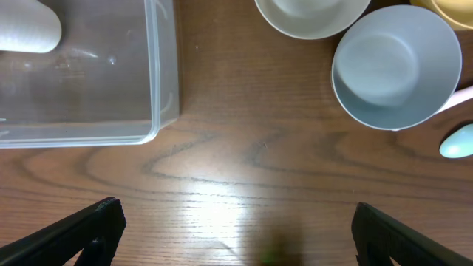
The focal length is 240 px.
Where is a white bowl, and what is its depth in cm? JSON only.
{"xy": [309, 19], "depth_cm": 27.4}
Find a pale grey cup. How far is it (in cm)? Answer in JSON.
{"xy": [396, 66], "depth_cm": 27.2}
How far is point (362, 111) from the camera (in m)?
0.27
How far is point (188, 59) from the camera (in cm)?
29.5
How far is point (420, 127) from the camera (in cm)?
28.1
